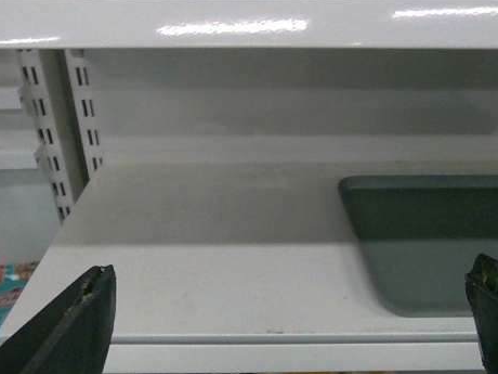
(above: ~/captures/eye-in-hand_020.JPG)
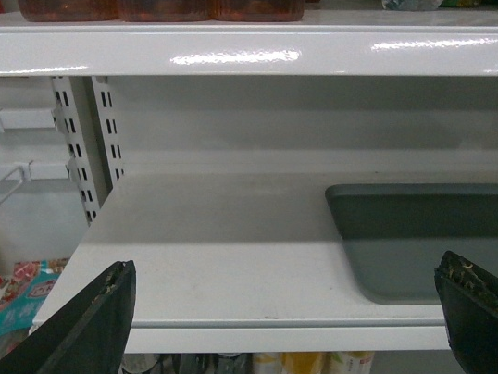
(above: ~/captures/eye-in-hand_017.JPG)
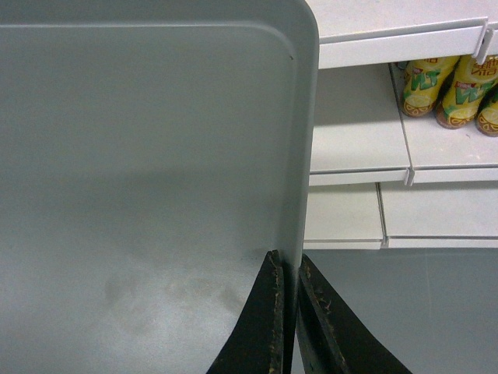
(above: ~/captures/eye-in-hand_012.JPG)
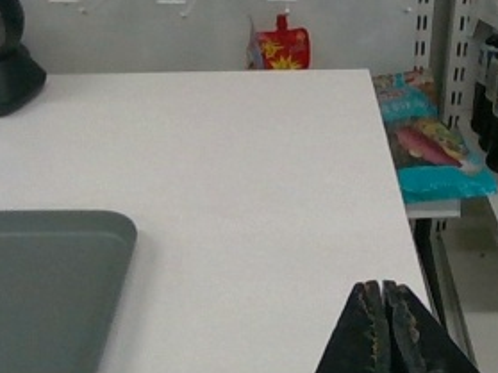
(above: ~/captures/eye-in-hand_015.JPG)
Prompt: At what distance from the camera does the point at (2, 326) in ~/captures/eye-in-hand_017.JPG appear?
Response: roughly 25.1 inches

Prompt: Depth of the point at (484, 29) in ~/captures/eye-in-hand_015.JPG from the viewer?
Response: roughly 46.1 inches

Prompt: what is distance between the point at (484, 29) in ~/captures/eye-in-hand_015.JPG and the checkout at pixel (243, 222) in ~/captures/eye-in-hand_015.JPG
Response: roughly 31.1 inches

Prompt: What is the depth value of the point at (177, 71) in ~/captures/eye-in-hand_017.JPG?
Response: roughly 10.5 inches

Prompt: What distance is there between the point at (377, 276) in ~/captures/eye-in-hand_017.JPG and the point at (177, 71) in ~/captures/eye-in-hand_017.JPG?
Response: roughly 13.1 inches

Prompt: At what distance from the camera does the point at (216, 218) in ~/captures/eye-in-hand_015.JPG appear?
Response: roughly 22.2 inches

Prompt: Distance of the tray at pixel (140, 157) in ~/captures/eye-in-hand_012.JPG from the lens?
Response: roughly 4.9 inches

